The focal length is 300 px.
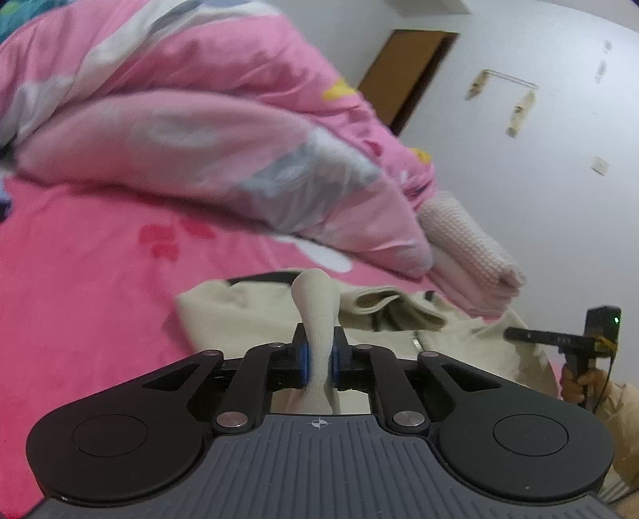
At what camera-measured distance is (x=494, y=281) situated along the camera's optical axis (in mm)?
559

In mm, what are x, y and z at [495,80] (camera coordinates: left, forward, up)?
(-1175, 1468, 1237)

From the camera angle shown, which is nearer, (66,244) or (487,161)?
(66,244)

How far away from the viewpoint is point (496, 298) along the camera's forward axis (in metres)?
0.64

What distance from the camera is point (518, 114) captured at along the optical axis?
4.457 ft

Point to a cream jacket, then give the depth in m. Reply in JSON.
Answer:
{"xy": [240, 315], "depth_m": 0.199}

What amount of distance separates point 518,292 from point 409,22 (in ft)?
9.19

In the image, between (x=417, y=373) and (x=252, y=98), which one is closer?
(x=417, y=373)

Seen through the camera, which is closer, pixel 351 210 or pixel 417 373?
pixel 417 373

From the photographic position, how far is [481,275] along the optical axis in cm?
58.5

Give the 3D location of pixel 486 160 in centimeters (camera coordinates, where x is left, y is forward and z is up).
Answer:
(-100.4, 152.8, 62.5)

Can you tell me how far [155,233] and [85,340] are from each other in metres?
0.17

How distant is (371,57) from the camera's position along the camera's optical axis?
2358mm

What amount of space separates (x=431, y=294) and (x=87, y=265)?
44.1 centimetres

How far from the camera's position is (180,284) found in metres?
0.24

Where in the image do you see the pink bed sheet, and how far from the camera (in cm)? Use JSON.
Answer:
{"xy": [88, 280], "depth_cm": 17.6}

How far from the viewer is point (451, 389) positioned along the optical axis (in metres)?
0.07

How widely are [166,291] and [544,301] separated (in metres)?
1.61

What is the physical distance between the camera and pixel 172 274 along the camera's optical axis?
24.3 centimetres
